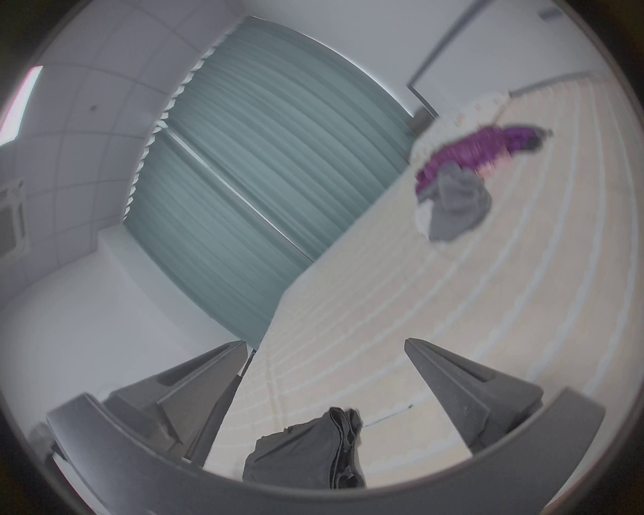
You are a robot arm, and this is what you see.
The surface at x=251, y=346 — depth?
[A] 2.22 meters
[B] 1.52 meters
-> A
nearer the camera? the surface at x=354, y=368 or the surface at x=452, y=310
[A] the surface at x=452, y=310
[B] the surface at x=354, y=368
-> A
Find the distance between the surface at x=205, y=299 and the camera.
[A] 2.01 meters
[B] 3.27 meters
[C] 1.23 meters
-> A
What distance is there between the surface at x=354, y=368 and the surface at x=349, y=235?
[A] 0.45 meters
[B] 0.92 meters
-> B
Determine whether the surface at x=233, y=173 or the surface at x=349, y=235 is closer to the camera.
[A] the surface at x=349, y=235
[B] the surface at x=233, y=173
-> A
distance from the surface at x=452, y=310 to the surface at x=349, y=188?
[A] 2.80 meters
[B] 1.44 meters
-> B
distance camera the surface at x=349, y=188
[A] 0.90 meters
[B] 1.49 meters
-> B
